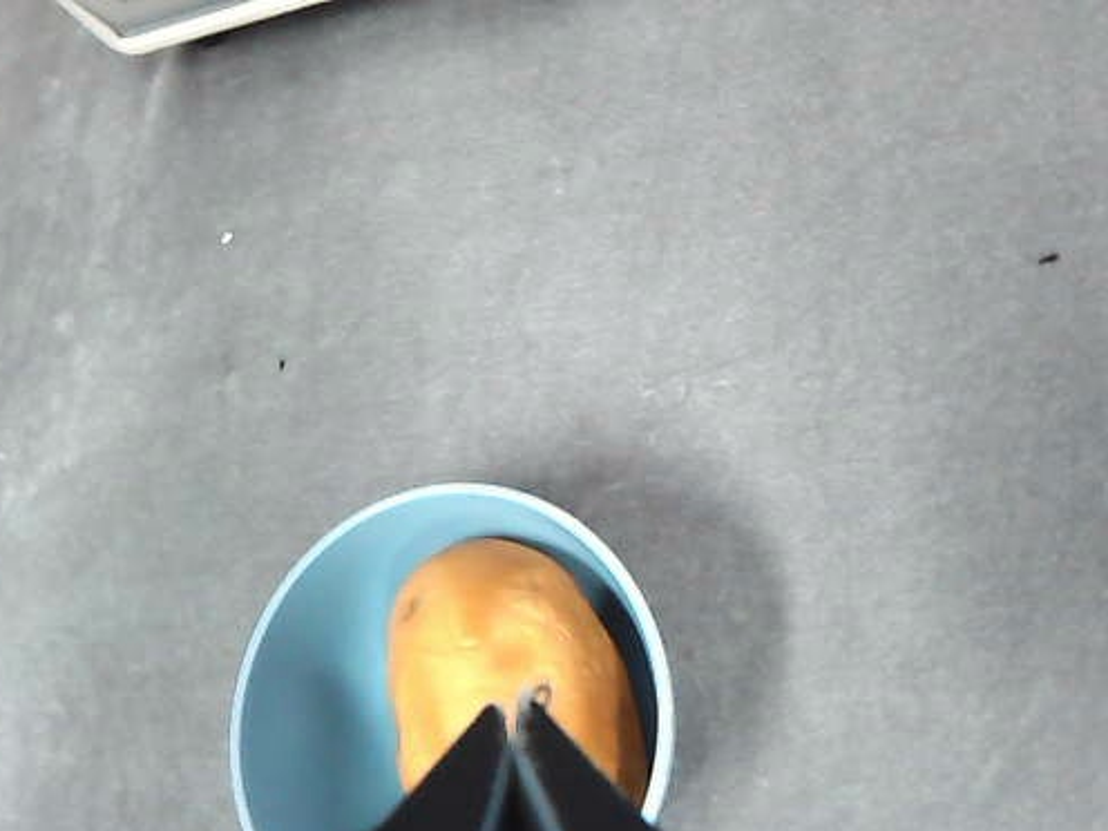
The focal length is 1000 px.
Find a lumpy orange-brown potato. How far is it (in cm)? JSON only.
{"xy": [508, 657], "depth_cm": 24.3}
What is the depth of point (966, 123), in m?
0.293
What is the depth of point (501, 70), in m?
0.359
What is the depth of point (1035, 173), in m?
0.283
